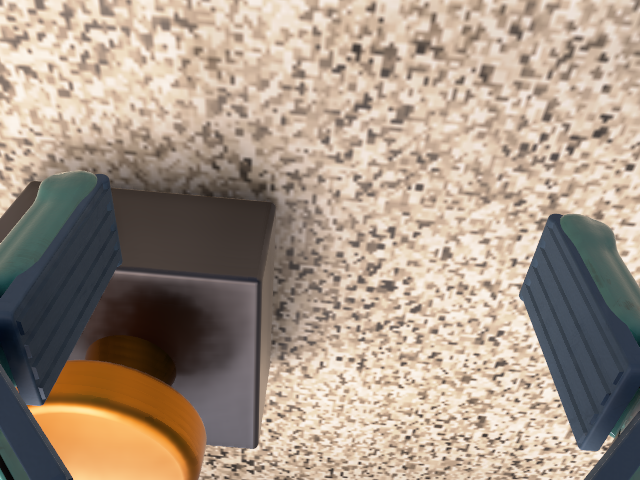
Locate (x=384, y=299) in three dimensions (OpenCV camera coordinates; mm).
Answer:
(24, 22, 214)

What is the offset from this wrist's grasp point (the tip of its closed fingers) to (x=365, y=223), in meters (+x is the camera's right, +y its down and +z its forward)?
(0.014, -0.004, 0.058)

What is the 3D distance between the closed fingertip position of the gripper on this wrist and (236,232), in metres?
0.046

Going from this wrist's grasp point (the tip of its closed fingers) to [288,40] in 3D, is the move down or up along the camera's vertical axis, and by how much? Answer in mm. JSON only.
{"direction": "up", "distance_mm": 53}

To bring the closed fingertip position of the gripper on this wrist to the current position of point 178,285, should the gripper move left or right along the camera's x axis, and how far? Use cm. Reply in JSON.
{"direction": "left", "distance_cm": 4.0}

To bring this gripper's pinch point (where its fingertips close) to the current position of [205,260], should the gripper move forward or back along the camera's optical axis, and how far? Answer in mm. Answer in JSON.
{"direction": "forward", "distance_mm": 27}

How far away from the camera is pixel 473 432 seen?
0.260m

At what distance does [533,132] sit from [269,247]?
85 mm

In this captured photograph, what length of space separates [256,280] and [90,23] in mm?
83

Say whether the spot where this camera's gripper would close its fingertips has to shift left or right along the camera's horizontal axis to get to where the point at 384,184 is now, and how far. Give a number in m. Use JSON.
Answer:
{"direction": "right", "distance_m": 0.019}

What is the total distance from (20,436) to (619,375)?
0.091 m

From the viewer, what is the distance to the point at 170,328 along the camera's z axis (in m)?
0.171

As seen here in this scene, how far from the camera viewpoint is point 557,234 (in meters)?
0.125

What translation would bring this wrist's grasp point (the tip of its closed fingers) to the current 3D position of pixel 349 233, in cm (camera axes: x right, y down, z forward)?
(0.9, -0.1, 6.1)

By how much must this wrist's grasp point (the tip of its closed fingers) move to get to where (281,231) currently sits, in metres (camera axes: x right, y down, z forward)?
(-0.014, -0.002, 0.061)

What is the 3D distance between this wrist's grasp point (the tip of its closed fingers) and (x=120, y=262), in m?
0.049

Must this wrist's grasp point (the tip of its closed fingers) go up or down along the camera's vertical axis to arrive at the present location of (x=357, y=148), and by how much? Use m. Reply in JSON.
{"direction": "up", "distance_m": 0.027}

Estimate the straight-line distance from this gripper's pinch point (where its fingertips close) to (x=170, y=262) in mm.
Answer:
50

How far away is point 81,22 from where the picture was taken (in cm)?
15.8

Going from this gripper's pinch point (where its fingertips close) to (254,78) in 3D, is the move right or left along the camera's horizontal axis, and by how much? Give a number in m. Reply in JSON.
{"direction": "left", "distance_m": 0.020}
